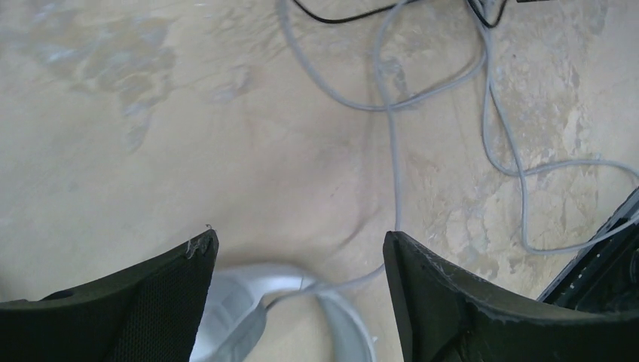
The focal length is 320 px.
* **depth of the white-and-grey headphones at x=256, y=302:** 22.2 centimeters.
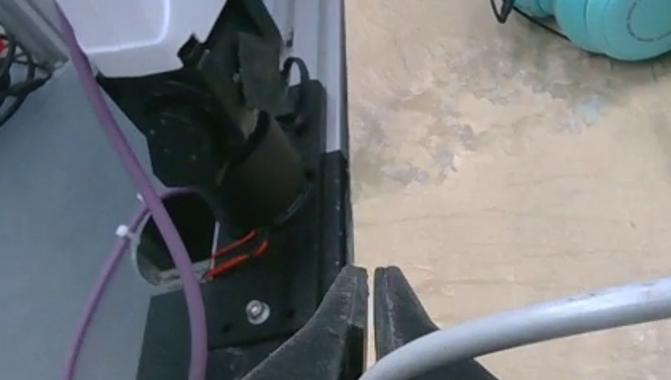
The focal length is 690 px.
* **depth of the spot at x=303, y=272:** 39.4 centimeters.
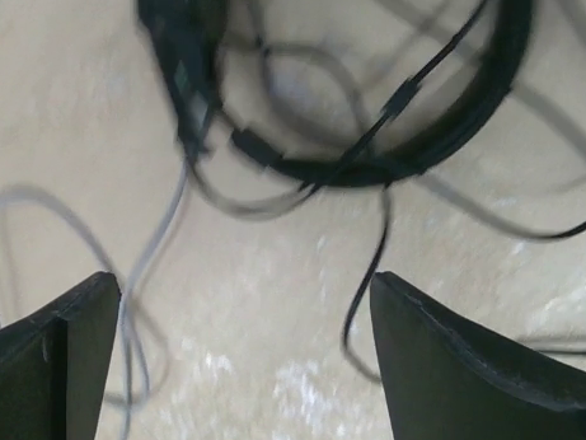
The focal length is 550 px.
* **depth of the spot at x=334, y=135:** 30.2 centimeters.
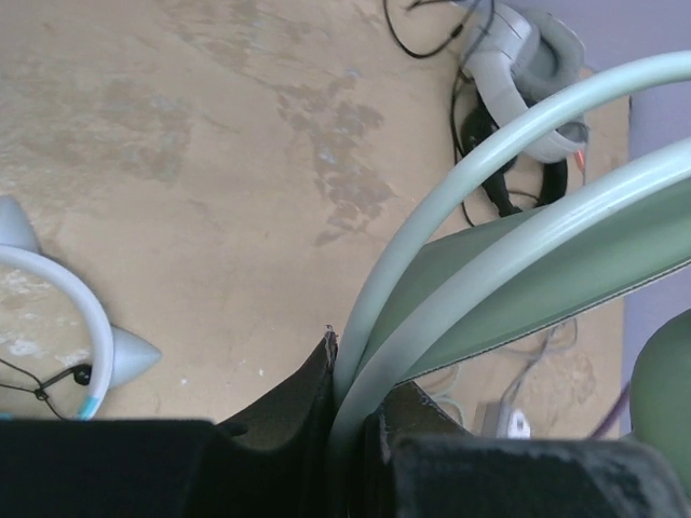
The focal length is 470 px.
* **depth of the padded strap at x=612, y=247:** 9.4 centimeters.
